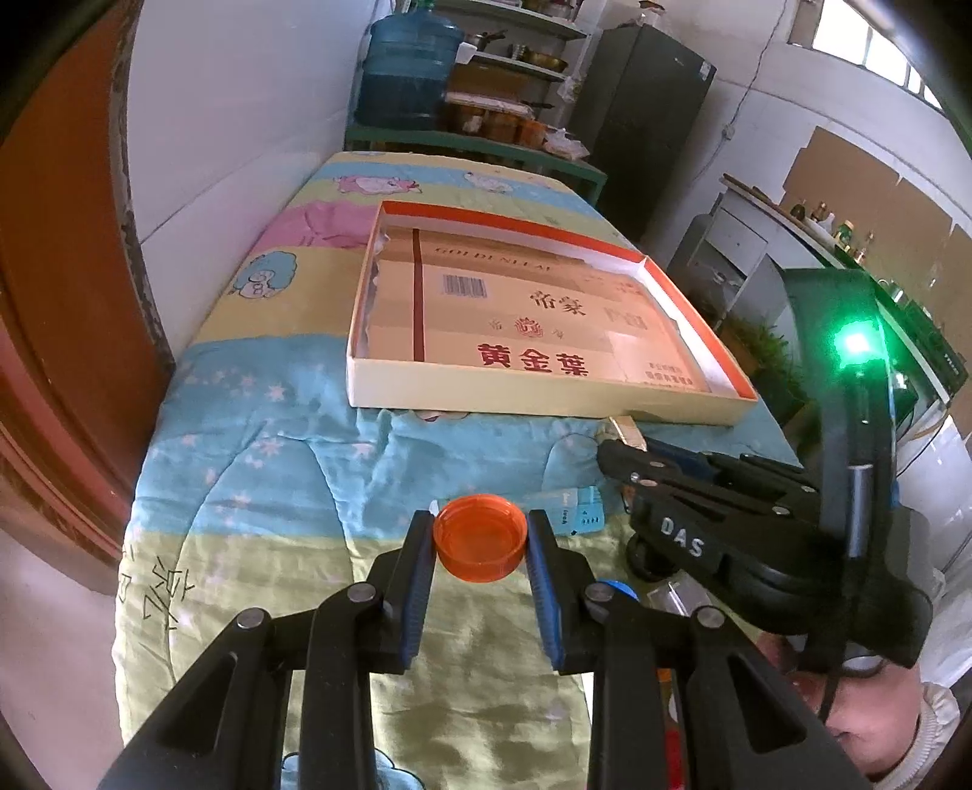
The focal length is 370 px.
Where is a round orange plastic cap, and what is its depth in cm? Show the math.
Location: (480, 530)
Edges: (479, 494), (479, 582)
Size in pixels = 582 − 494 = 88 px
Physical size ≈ 2.9 cm
Distance from the camera = focal length × physical size ÷ size in pixels = 370 × 2.9 ÷ 88 = 12.2 cm
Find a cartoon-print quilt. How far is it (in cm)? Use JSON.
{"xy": [271, 492], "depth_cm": 14.3}
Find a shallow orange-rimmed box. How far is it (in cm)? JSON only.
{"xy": [457, 289], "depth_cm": 26.7}
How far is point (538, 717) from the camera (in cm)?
11.2
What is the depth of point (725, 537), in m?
0.09
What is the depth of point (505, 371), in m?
0.18
